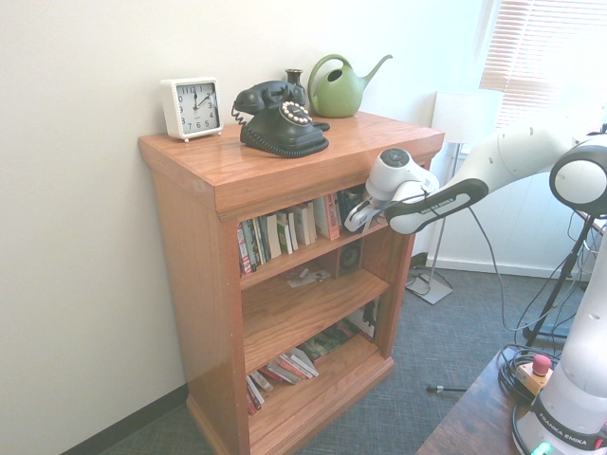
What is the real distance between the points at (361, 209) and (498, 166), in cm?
37.3
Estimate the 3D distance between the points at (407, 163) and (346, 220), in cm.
24.6
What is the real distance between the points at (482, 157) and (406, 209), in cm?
19.6
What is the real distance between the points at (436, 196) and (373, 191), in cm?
21.1
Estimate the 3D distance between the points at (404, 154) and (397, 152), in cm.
1.7
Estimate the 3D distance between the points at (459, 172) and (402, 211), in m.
0.153
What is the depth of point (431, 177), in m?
0.938
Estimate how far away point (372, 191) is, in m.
1.005
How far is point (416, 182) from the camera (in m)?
0.929
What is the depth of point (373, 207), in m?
1.045
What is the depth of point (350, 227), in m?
1.075
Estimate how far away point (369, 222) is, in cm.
119.1
